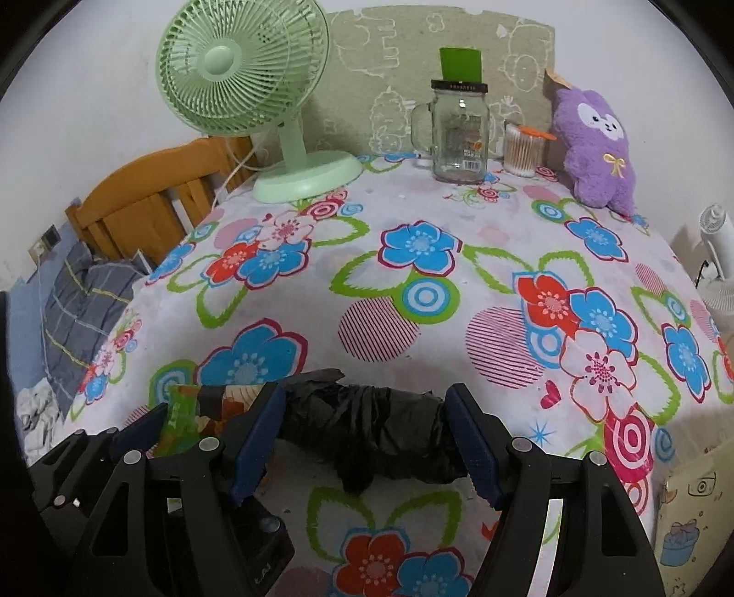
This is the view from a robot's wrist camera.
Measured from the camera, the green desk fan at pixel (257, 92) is 0.21 m away.
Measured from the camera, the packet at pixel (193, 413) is 0.13 m away.
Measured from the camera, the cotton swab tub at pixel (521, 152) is 0.32 m away.
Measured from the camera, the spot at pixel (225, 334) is 0.20 m away.
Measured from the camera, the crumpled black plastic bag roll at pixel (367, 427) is 0.11 m away.
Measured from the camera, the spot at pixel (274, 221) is 0.31 m away.
